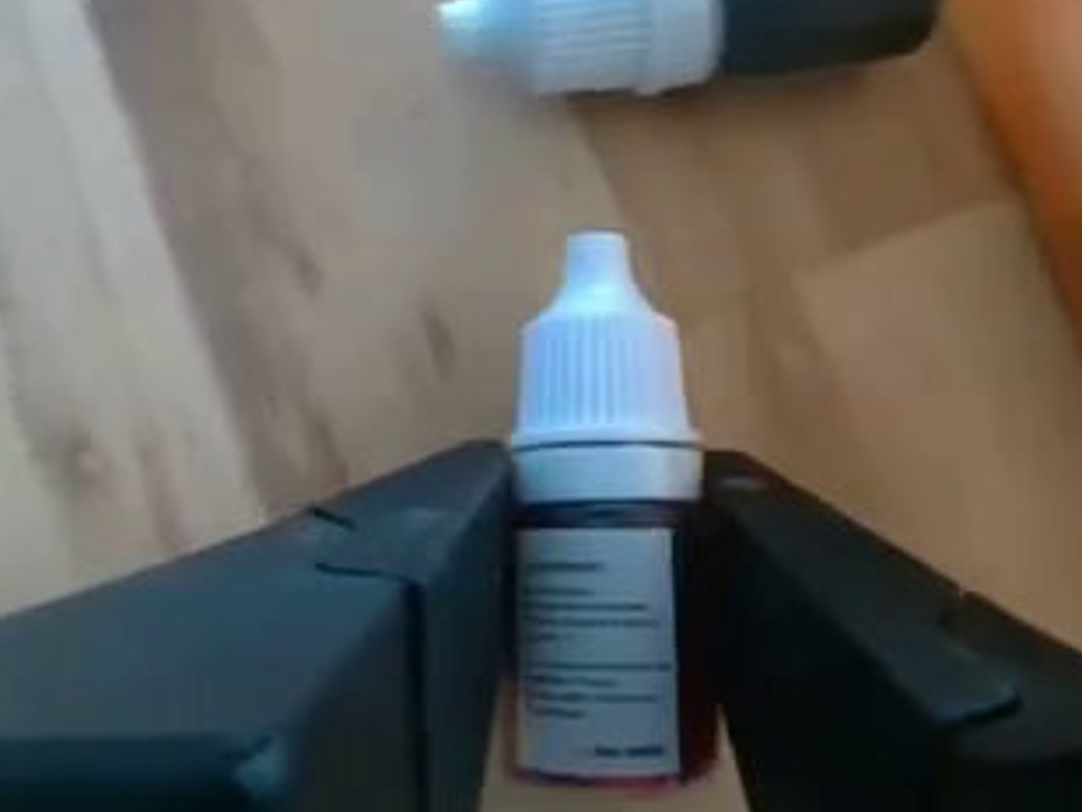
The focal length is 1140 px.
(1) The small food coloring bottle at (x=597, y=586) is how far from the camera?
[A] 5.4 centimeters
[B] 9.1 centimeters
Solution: B
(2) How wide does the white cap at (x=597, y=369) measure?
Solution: 1.4 centimeters
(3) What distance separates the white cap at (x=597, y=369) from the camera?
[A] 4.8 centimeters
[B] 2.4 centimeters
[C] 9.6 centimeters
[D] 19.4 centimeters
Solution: C
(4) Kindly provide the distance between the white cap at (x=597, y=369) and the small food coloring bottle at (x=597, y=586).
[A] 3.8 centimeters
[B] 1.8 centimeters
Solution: B
